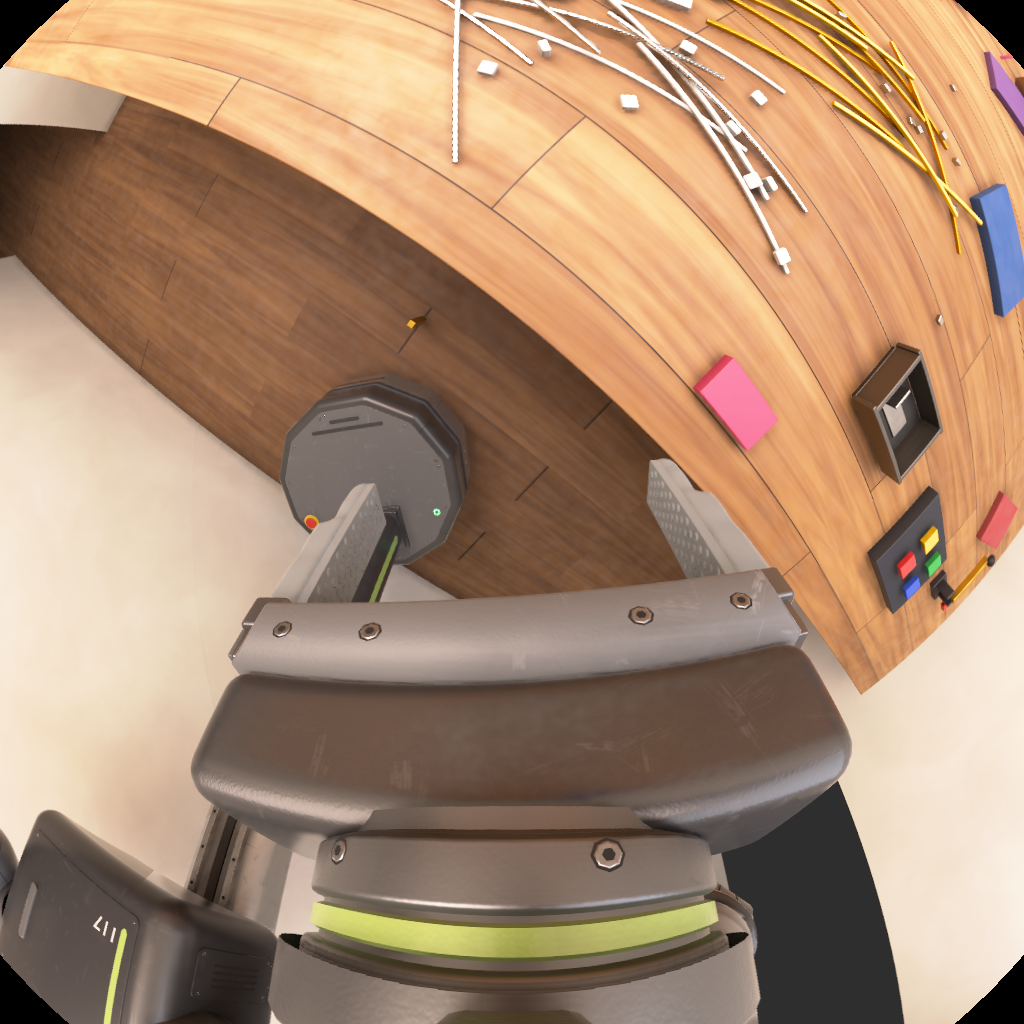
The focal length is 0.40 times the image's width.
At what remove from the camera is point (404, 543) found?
3.521 feet

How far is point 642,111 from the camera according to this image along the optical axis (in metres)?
0.245

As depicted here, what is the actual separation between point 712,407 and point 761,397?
0.208ft

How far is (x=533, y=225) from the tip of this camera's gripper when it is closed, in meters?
0.304

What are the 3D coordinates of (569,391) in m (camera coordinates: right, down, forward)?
(0.166, -0.348, 1.135)

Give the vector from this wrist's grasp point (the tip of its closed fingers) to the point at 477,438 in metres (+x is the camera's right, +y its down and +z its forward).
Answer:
(-0.104, -0.213, 1.049)

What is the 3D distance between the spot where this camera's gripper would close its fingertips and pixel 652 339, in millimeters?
305

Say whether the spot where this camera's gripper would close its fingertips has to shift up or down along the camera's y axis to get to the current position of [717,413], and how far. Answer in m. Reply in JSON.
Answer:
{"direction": "up", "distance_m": 0.098}

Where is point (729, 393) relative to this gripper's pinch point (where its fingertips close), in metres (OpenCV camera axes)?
(0.230, -0.118, 0.215)

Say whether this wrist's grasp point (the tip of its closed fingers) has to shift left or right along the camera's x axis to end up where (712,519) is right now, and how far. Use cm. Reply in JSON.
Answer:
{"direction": "right", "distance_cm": 6.1}

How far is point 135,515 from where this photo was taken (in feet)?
2.566

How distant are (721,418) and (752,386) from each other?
51 millimetres

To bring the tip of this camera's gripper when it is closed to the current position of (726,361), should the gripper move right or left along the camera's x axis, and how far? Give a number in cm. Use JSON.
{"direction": "right", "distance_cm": 22.4}

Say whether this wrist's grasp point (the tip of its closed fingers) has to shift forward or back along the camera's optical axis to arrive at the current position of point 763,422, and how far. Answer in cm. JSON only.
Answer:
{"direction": "forward", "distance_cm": 22.9}

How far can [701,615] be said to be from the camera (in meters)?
0.067

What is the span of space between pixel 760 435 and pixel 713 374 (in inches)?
3.78

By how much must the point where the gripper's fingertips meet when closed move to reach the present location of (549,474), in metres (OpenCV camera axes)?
(0.117, -0.110, 1.111)

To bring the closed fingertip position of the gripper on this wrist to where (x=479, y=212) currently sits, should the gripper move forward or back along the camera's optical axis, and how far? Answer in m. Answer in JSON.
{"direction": "forward", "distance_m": 0.147}

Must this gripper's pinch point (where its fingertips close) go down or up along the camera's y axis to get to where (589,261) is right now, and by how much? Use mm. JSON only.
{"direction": "up", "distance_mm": 232}

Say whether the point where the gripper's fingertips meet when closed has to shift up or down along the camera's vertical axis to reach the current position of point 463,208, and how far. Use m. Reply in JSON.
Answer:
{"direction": "up", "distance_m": 0.277}
